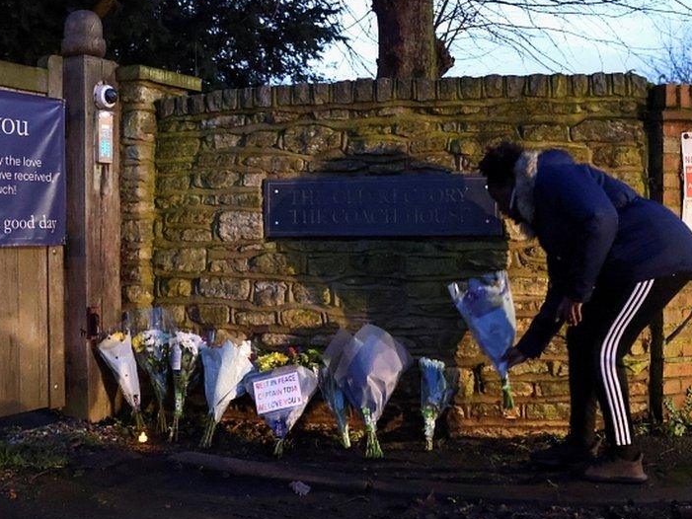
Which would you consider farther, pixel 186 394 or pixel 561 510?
pixel 186 394

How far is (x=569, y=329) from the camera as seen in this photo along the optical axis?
4.71 m

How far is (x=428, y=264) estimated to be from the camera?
548 cm

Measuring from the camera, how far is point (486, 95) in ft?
17.9

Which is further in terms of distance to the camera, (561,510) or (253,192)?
(253,192)

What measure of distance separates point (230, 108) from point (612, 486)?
10.5 feet

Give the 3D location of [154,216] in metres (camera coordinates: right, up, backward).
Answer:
(-1.28, 0.29, -6.06)

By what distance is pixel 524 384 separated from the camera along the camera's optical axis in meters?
5.41

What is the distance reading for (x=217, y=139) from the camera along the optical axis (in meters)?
5.90

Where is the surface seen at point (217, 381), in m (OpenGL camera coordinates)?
(-0.74, -0.71, -5.28)

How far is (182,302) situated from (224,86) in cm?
577

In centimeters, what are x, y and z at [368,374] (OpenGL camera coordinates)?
(12, -63, -506)

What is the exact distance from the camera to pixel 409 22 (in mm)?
8176

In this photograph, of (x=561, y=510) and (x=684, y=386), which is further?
(x=684, y=386)

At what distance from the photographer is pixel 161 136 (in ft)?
19.9

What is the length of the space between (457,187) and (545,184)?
106 centimetres

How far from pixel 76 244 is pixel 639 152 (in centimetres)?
344

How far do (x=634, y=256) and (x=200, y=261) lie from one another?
109 inches

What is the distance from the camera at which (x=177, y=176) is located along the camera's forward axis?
6.01 metres

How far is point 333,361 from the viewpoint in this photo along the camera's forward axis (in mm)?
5284

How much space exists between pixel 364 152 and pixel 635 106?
160cm
